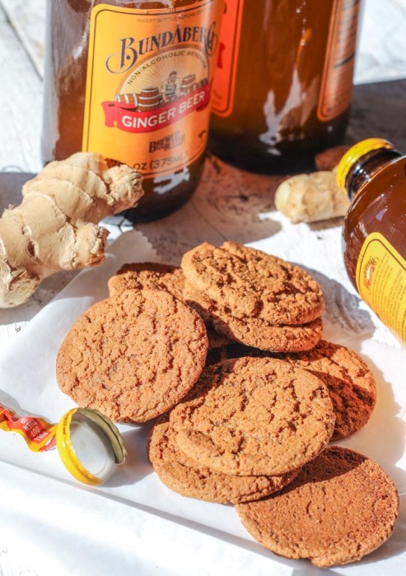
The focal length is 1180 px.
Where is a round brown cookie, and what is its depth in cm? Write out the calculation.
Pixel: (333, 374)
Edges: (224, 346), (375, 401)
Size in pixels = √((375 - 224)² + (401 - 346)²) = 161 px
Real size ≈ 6.2 cm
Depth = focal length × real size / size in pixels = 1180 × 6.2 / 161 = 45.4 cm
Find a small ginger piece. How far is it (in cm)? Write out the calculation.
Pixel: (311, 197)
Edges: (275, 197), (347, 198)
Size in pixels = √((347 - 275)² + (198 - 197)²) = 72 px
Real size ≈ 3.3 cm
Depth = focal length × real size / size in pixels = 1180 × 3.3 / 72 = 54.1 cm
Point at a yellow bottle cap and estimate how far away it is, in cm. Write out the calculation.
Pixel: (89, 445)
Edges: (72, 410), (105, 479)
Size in pixels = √((105 - 72)² + (479 - 410)²) = 76 px
Real size ≈ 2.7 cm
Depth = focal length × real size / size in pixels = 1180 × 2.7 / 76 = 41.9 cm
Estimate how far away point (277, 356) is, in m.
0.454
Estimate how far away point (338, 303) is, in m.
0.507
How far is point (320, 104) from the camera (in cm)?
54.5
